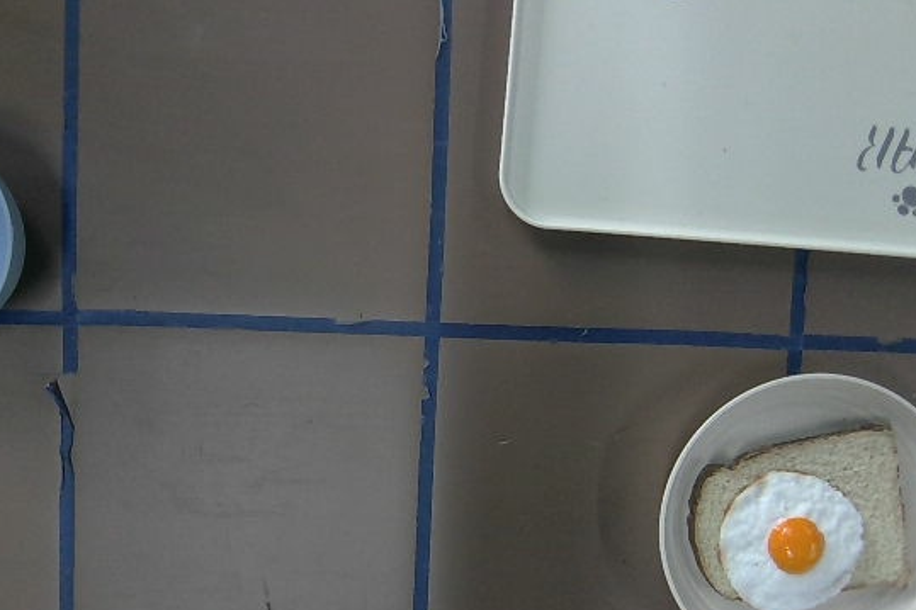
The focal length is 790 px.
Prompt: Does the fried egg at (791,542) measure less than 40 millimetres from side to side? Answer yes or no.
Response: No

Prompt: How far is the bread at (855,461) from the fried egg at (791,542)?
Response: 69 millimetres

